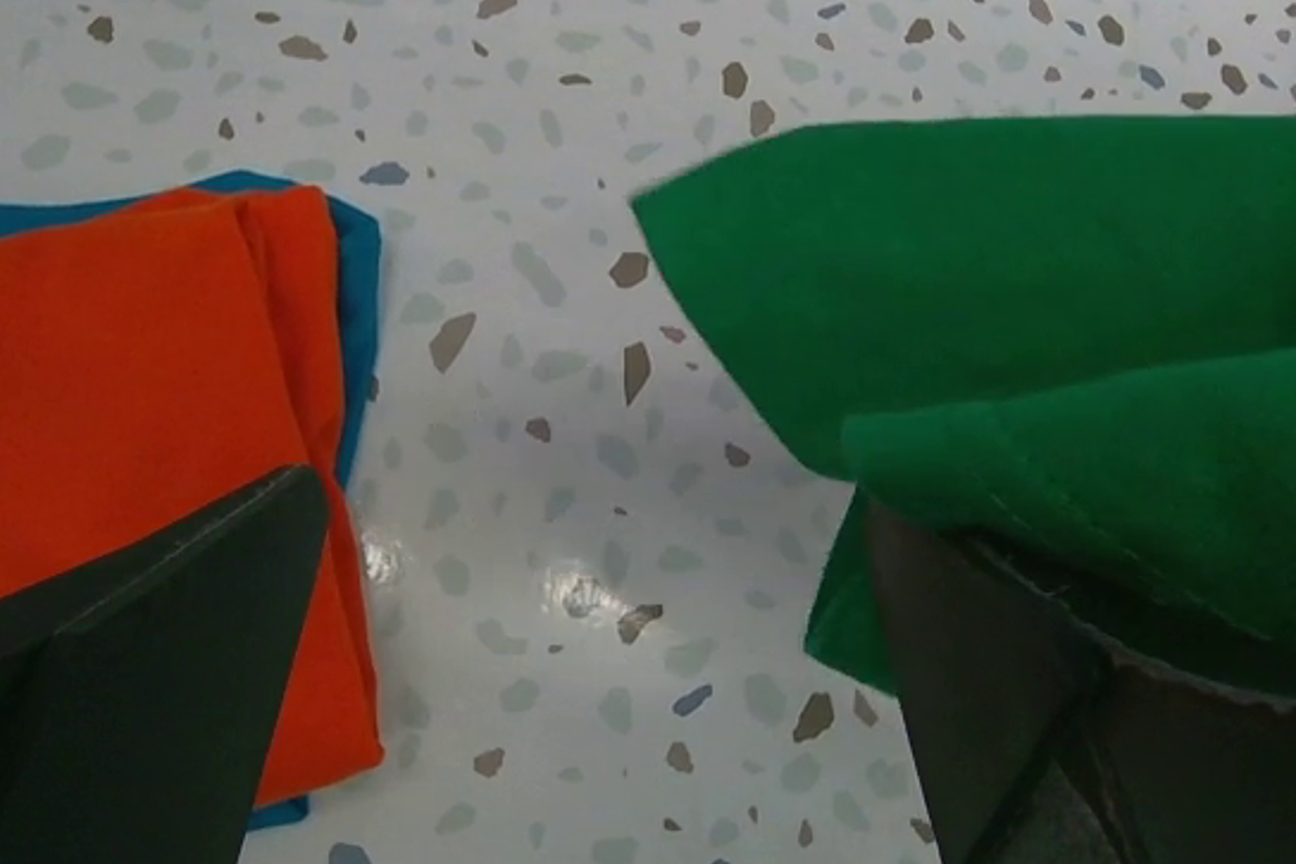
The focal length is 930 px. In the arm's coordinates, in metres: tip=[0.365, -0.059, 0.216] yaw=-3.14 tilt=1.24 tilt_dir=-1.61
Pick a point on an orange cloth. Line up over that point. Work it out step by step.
Orange cloth: pixel (79, 382)
Spot straight below the gripper: (534, 617)
Offset right in the picture ≈ -0.151 m
Offset up in the picture ≈ 0.065 m
Picture right, in the arm's axes = (cos(yaw), sin(yaw)) = (cos(-3.14), sin(-3.14)) = (-1.000, -0.002)
Picture up, in the arm's axes = (-sin(yaw), cos(yaw)) = (0.002, -1.000)
Move = offset right · picture right + offset up · picture up = -0.151 · (-1.000, -0.002) + 0.065 · (0.002, -1.000) = (0.151, -0.065) m
Goal = tip + move = (0.365, -0.059) + (0.151, -0.065) = (0.516, -0.124) m
Distance to move = √(0.151² + (-0.065)²) = 0.164 m
Lined up before moving (within 0.02 m)? 0.164 ≥ 0.02, so no
